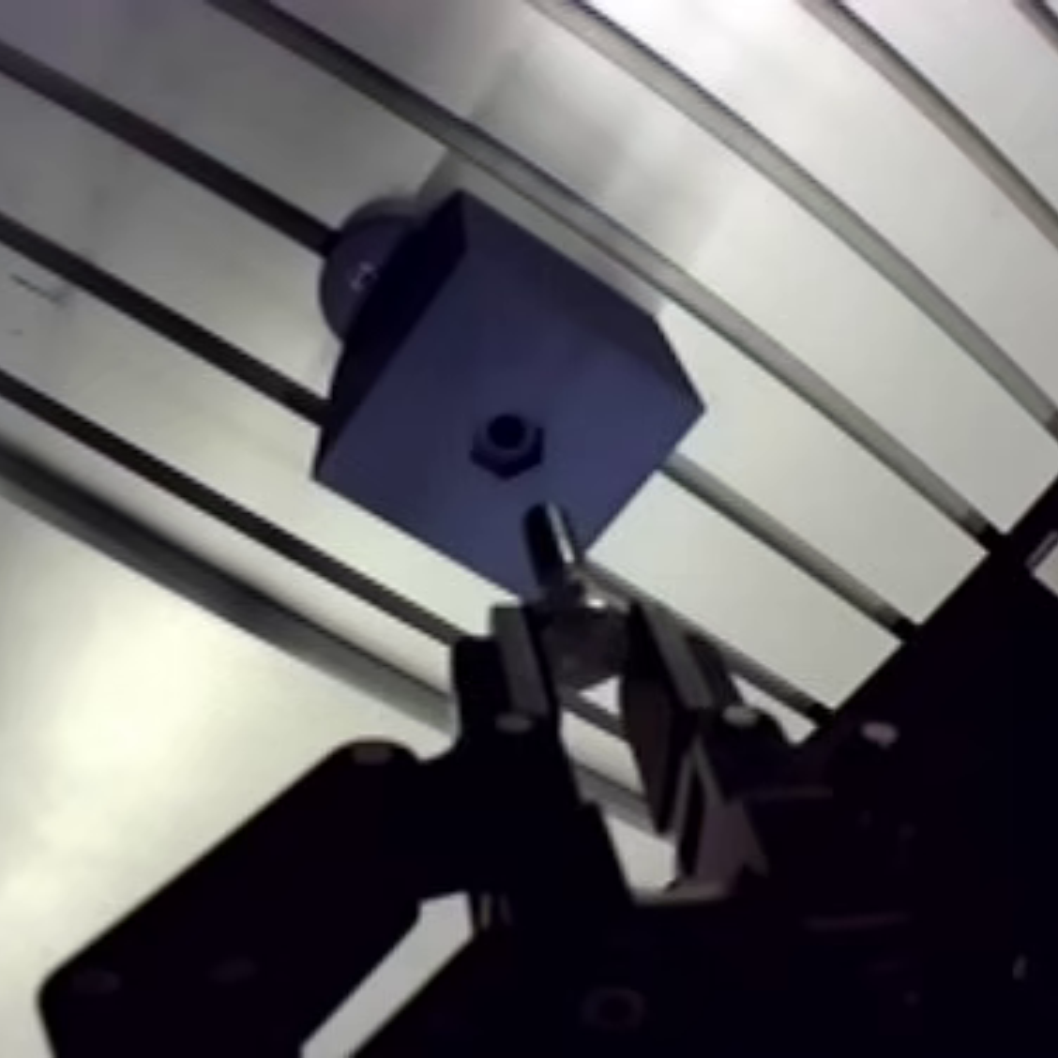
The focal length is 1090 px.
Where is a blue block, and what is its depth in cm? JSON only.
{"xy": [516, 400], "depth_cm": 27.1}
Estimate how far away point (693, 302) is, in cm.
33.4
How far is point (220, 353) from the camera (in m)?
0.348
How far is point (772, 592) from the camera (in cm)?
37.9
